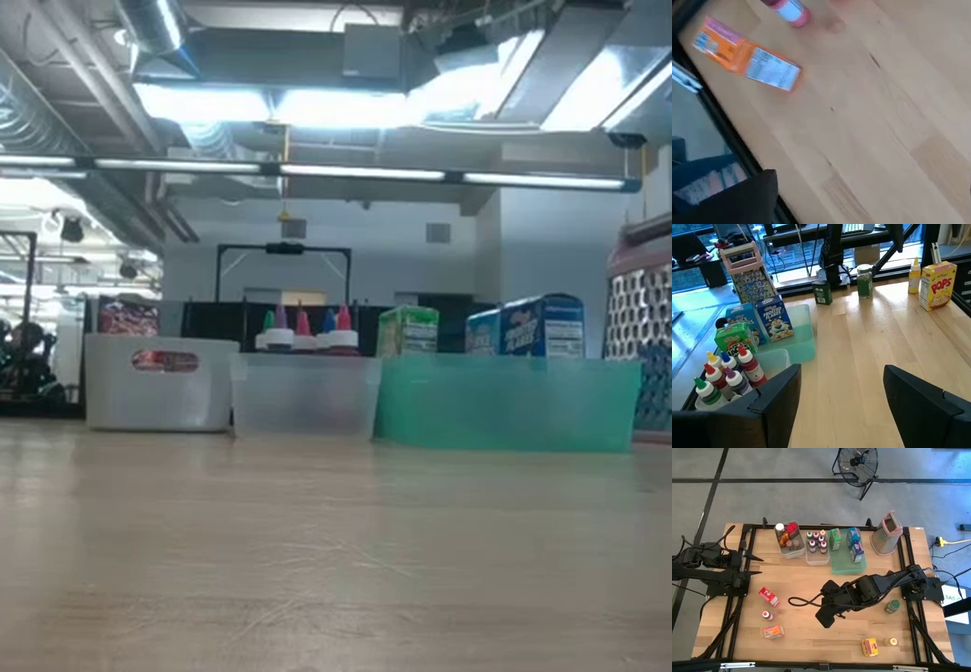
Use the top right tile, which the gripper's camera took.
* **lateral correction for the orange packet at (751, 54):** 12.1 cm left
* **the bottle at (778, 4) target offset from the gripper tips:** 10.4 cm left, 9.0 cm up, 28.8 cm forward
* **the orange packet at (751, 54) depth (from camera):** 30.2 cm
